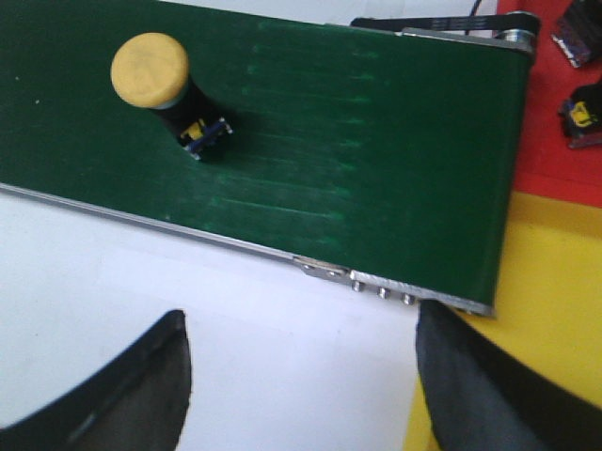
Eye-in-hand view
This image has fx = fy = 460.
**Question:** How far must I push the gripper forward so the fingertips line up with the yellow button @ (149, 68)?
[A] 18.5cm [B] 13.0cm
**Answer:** [B] 13.0cm

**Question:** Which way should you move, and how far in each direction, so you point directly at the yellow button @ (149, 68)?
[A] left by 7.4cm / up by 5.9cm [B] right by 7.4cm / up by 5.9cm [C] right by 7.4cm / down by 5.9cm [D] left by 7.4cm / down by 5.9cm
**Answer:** [A] left by 7.4cm / up by 5.9cm

